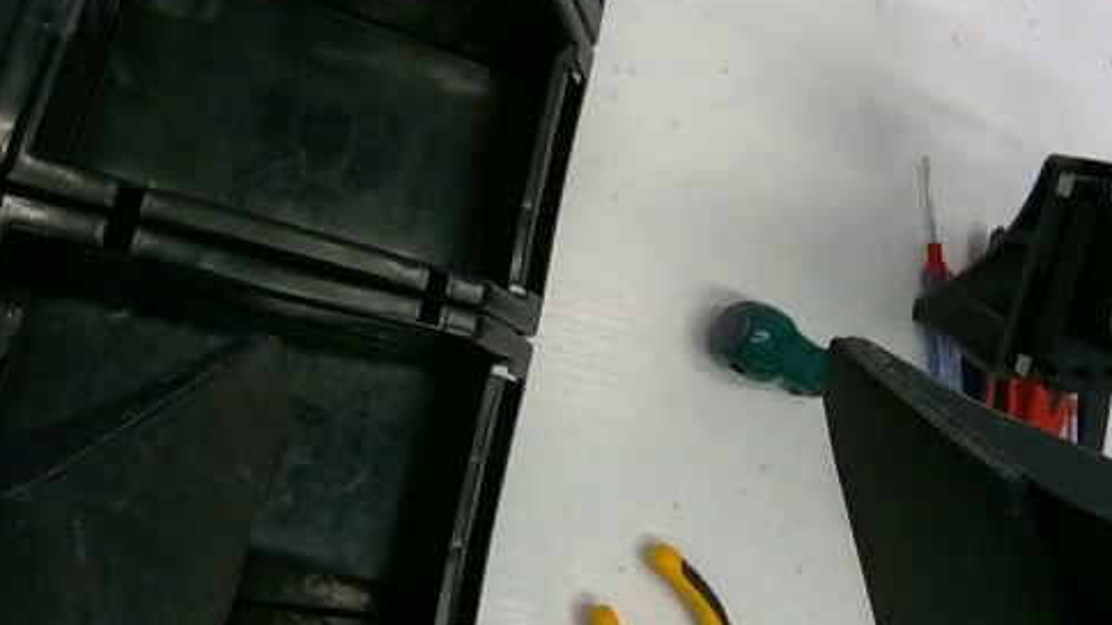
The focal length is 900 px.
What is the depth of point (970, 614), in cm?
9.4
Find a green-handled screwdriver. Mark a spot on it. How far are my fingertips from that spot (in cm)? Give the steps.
Where the fingertips would meet: pixel (552, 354), depth ~ 14.9 cm
Green-handled screwdriver: pixel (766, 343), depth ~ 38.5 cm
Ahead = object depth - fingertip depth = 38.5 - 14.9 = 23.6 cm
Right of the fingertips ~ 8.2 cm
Down from the fingertips ~ 2.2 cm
Distance = sqrt(ahead**2 + right**2 + down**2) = sqrt(23.6**2 + 8.2**2 + 2.2**2) = 25.1 cm
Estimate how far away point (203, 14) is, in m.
0.323
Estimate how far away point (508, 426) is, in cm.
32.3
